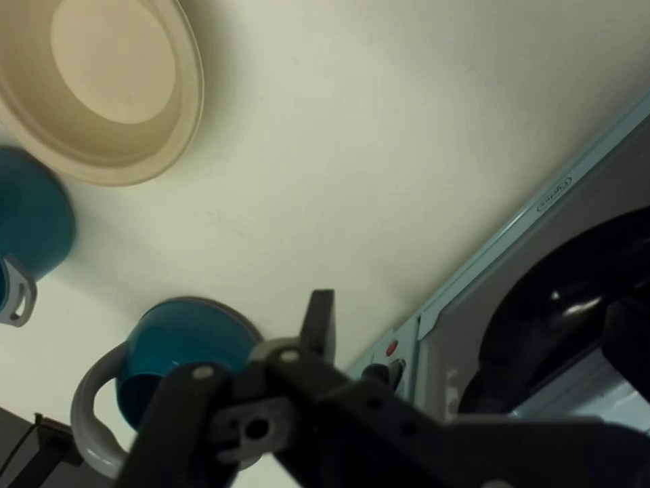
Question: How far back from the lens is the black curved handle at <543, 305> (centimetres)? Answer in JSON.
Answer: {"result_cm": 16}

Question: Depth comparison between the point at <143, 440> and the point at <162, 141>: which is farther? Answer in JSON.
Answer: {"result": "point at <162, 141>"}

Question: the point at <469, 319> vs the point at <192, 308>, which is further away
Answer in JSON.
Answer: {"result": "point at <192, 308>"}

